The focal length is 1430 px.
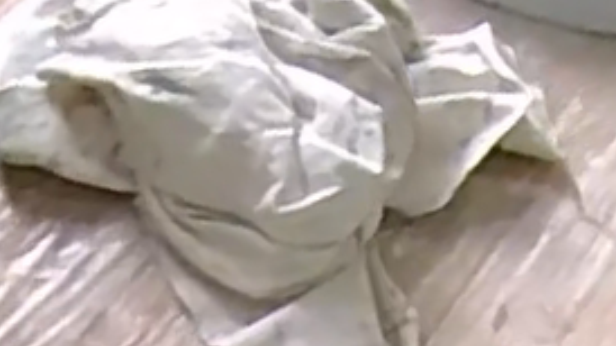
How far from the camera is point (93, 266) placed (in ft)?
1.506

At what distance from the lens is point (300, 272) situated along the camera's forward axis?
0.434 m

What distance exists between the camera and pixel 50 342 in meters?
0.443

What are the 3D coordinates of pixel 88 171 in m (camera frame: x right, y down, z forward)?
(-0.071, 0.000, 0.458)

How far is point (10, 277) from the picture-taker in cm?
45.4

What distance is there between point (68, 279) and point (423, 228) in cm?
11.7

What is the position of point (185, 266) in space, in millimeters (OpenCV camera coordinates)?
(-39, 30, 457)

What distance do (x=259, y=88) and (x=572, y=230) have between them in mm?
125

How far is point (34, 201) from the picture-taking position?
468 millimetres

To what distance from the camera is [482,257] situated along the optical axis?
1.551 feet

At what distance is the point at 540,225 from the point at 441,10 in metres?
0.095

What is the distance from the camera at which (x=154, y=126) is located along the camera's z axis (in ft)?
1.426

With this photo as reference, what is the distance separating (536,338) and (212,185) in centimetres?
11.5

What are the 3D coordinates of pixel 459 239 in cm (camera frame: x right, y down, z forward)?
(4.9, 2.2, 47.5)

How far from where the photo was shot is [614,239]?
1.575 ft

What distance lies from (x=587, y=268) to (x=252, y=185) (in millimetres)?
122

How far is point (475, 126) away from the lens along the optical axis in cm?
47.1
